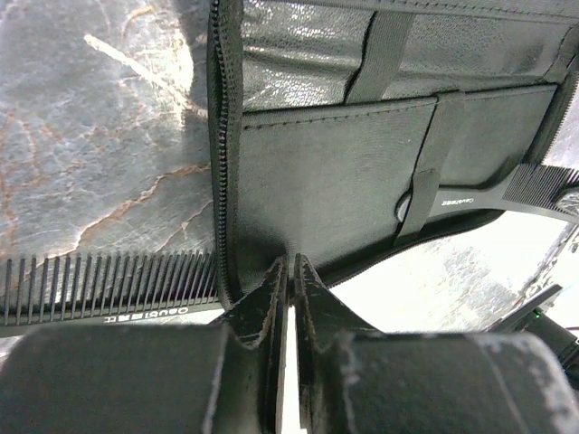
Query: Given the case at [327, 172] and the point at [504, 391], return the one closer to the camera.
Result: the point at [504, 391]
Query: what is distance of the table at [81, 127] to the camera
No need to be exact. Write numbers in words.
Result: ninety-one millimetres
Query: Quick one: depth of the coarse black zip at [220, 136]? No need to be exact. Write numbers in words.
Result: one hundred four millimetres
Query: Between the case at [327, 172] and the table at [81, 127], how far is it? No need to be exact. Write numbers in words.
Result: eighty-three millimetres
